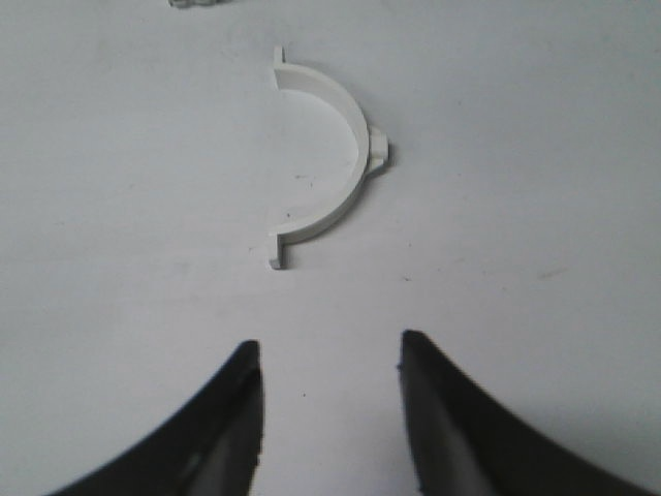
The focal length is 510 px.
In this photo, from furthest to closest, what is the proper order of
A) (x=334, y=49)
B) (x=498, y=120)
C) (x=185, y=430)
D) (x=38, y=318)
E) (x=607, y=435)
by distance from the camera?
(x=334, y=49), (x=498, y=120), (x=38, y=318), (x=607, y=435), (x=185, y=430)

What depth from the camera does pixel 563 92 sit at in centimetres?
34.1

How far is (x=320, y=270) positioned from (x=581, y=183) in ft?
0.561

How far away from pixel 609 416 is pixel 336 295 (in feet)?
0.524

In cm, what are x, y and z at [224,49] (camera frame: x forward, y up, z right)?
(36.6, 13.4, -7.3)

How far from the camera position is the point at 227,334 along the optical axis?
29.6 cm

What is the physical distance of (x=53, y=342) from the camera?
0.299 metres

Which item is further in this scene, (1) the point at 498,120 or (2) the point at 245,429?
(1) the point at 498,120

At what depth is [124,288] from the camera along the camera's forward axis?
1.012 feet

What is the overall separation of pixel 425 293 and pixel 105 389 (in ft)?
0.623

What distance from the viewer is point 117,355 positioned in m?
0.295

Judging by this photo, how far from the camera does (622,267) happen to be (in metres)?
0.299

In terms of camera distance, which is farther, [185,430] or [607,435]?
[607,435]

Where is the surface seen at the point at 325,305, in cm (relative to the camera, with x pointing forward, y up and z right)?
(30.0, -4.1, -0.1)

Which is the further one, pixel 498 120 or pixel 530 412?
pixel 498 120

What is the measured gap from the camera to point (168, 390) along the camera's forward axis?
28.7cm

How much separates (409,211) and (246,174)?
0.354 ft

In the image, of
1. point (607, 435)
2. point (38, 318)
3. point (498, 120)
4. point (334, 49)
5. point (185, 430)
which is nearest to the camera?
point (185, 430)

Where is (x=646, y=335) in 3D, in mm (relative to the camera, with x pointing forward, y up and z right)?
(286, -55, 178)

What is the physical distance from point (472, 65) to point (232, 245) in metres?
0.204

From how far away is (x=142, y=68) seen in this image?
1.188 ft

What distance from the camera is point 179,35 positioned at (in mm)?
371

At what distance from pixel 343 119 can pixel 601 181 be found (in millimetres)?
167
